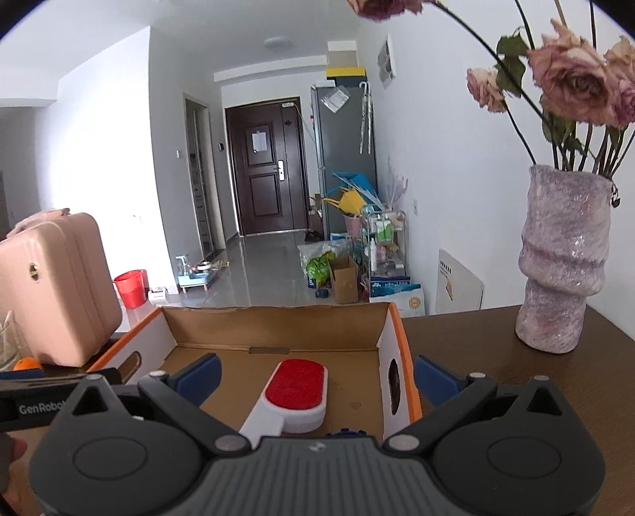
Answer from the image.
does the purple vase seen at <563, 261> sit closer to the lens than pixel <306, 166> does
Yes
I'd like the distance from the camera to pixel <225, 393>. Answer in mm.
327 millimeters
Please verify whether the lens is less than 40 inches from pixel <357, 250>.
No
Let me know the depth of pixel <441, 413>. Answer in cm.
6.7 centimeters
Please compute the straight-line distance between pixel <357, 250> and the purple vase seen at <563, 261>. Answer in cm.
211.5 centimeters
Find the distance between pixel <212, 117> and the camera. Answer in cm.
356.1 centimeters
